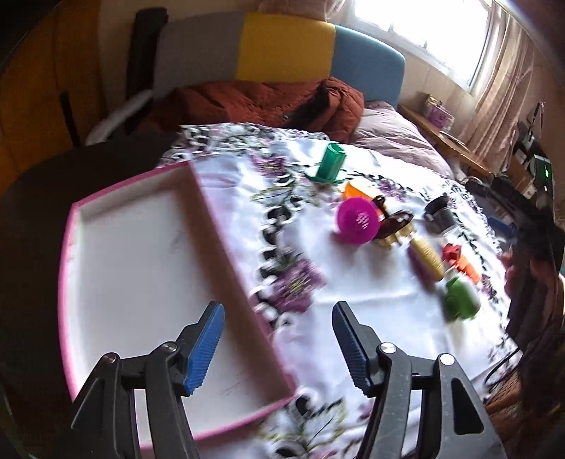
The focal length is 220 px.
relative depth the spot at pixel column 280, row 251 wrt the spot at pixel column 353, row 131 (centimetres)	-34.6
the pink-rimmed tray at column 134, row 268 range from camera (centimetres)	19.5
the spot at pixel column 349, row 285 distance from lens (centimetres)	22.4
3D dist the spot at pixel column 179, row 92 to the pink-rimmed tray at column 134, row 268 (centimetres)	70.2
